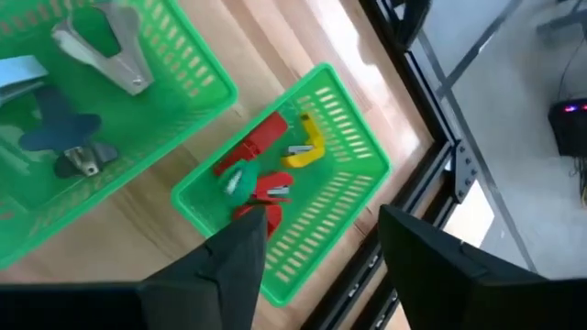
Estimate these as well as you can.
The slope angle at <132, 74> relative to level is 21°.
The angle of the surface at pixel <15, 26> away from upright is 22°.
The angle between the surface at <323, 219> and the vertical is 14°.
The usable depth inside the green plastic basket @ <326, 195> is 2 inches.
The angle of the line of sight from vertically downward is 31°.
